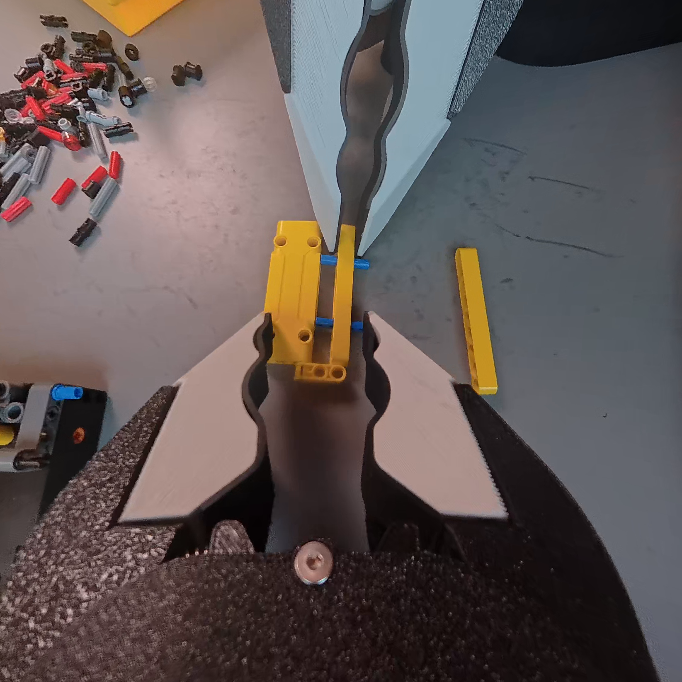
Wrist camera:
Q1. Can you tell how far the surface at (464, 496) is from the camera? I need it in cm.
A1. Roughly 6.6 centimetres

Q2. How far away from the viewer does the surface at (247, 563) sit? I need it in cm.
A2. Roughly 5.0 centimetres

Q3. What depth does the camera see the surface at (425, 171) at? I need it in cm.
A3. Roughly 18.8 centimetres

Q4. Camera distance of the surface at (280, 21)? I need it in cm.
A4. Roughly 11.6 centimetres

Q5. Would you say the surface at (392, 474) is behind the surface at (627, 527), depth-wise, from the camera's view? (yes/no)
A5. No

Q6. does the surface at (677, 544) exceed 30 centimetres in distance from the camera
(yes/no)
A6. No

